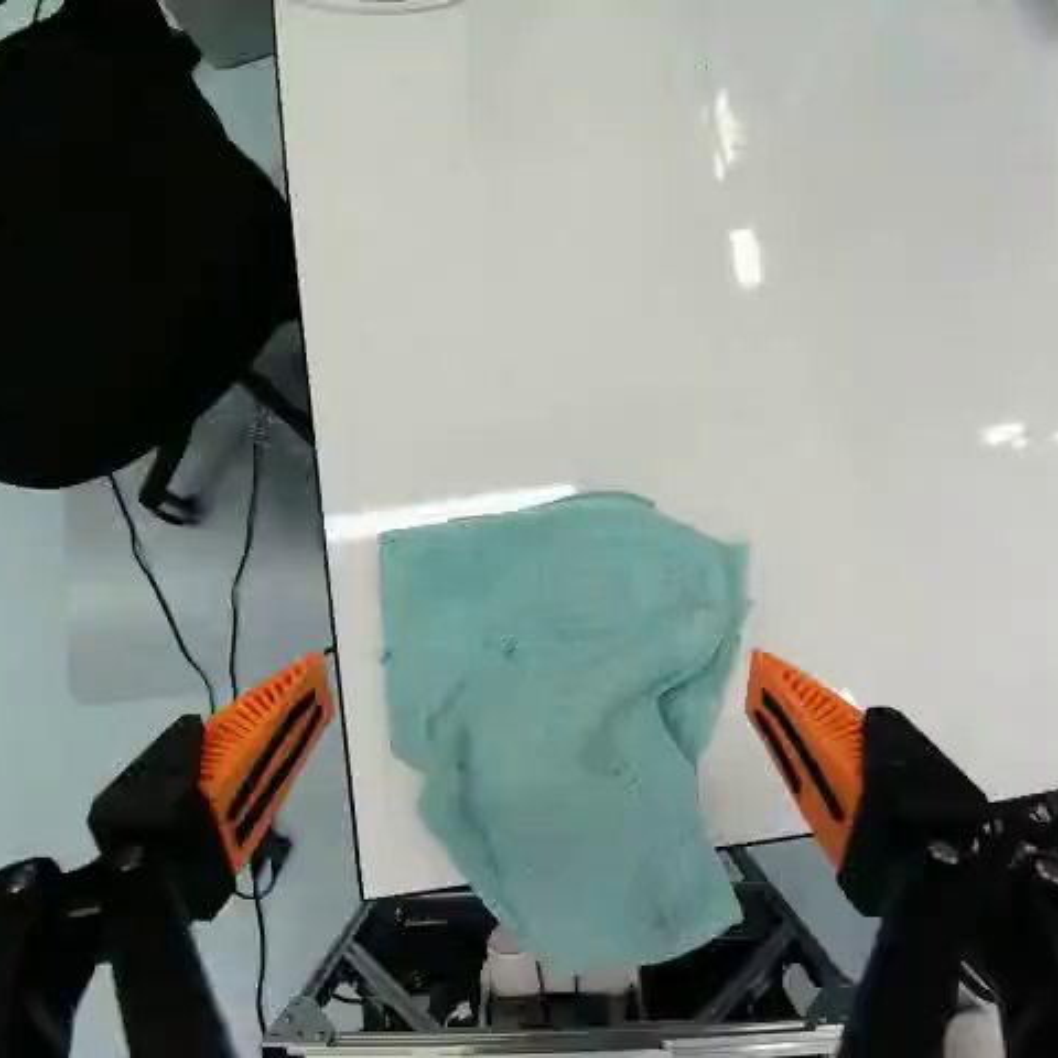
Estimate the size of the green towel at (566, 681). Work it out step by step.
True size ≈ 21.2 cm
Edges: (559, 502), (579, 971)
Size in the image = sqrt((579 - 559)^2 + (971 - 502)^2) = 469 px
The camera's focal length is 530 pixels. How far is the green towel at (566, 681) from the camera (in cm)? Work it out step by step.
Depth = focal length * true size / size in the image = 530 * 21.2 / 469 = 24.0 cm
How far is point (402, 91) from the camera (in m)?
0.323
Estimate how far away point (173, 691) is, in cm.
107.1
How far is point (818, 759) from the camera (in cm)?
12.8
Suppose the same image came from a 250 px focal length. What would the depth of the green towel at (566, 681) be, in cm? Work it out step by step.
Depth = focal length * true size / size in the image = 250 * 21.2 / 469 = 11.3 cm
